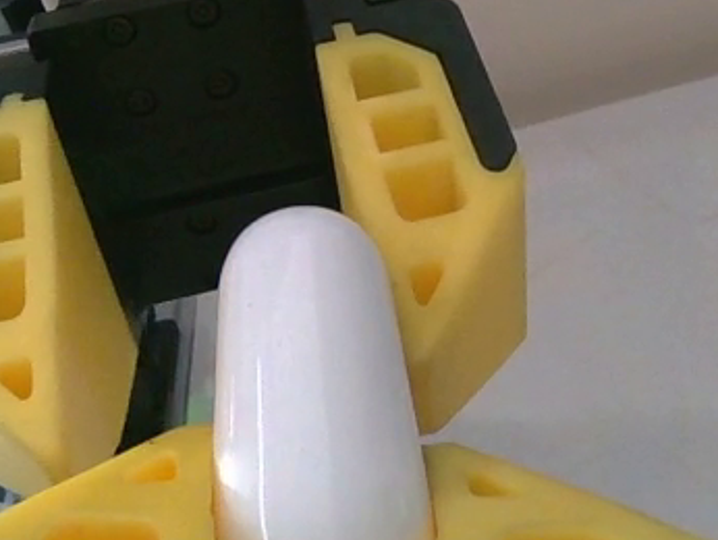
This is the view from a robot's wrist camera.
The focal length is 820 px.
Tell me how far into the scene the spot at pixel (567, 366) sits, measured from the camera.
Measured from the camera, the spot at pixel (567, 366) is 53.6 centimeters away.

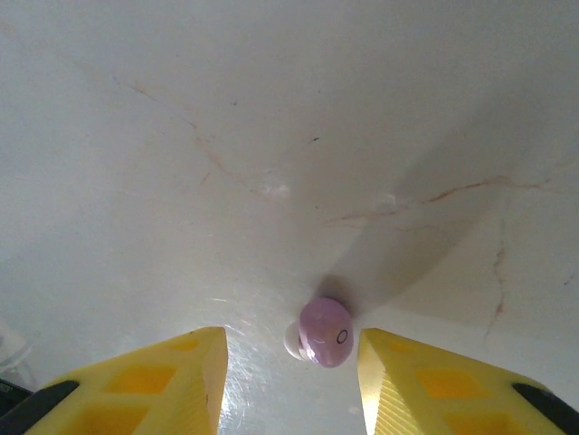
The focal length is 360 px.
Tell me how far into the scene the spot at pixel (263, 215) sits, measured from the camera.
Measured from the camera, the spot at pixel (263, 215) is 9.9 centimeters away.

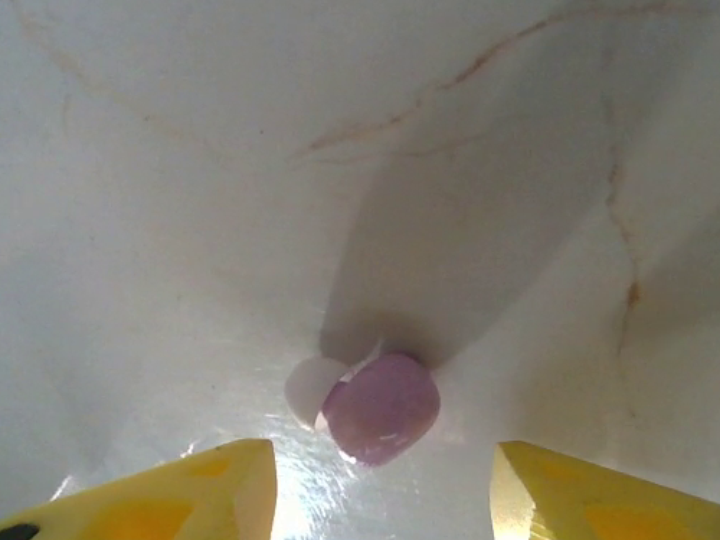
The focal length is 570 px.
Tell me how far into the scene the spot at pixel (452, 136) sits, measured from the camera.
Measured from the camera, the spot at pixel (452, 136) is 6.4 centimeters away.

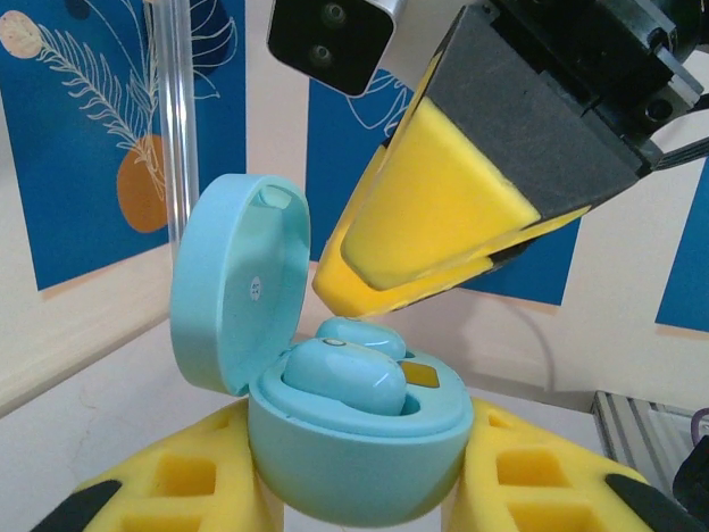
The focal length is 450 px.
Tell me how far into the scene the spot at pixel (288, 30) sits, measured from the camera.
Measured from the camera, the spot at pixel (288, 30) is 15.7 centimeters away.

